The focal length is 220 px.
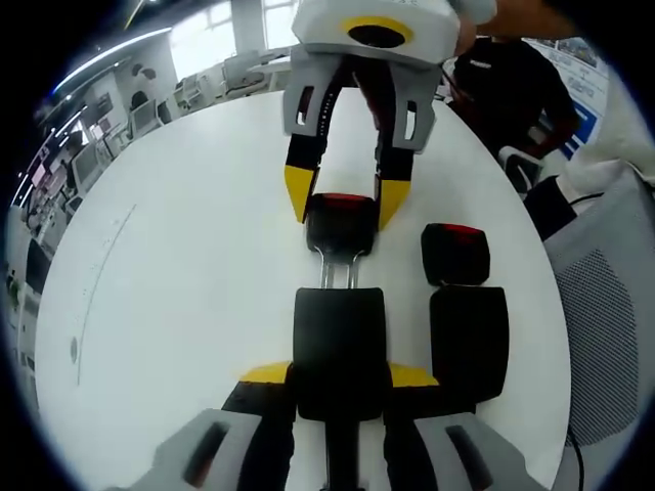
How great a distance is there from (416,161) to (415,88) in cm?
15.1

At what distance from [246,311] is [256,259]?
0.04m

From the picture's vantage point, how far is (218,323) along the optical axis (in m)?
0.14

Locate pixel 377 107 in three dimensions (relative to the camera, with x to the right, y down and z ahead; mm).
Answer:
(28, -105, 119)

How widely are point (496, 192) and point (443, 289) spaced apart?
19.9 cm

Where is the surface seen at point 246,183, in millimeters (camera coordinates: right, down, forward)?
(-101, -88, 218)

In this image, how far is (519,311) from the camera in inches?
5.34

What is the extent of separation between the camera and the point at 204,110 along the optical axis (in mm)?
444

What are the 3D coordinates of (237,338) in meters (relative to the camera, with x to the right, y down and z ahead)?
(-0.069, 0.054, 0.134)

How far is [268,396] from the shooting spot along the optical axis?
2.80 inches

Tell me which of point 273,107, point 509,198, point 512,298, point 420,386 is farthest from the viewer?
point 273,107

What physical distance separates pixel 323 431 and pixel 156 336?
15.5cm

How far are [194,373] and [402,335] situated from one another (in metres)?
0.15

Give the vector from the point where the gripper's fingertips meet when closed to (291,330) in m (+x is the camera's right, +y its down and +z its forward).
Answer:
(-0.033, -0.012, 0.022)

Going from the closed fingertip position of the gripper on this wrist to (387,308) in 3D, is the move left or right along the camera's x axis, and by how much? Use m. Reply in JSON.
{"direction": "right", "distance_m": 0.032}

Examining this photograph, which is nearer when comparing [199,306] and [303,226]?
[199,306]

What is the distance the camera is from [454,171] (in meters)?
0.23

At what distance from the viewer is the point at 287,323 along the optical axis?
0.14 meters

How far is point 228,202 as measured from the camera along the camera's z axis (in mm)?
203

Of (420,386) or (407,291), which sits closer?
(420,386)

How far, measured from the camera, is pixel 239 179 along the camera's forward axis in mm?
223

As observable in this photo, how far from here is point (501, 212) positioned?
0.20m

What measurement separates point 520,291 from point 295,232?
0.21 metres

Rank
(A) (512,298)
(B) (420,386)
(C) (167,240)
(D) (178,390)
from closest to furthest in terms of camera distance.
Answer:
(B) (420,386) → (D) (178,390) → (A) (512,298) → (C) (167,240)

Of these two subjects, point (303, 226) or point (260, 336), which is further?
point (303, 226)

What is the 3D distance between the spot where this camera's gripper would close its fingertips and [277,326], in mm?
51

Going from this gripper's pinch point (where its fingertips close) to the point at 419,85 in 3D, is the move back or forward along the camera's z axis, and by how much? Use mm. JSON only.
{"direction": "back", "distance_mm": 21}
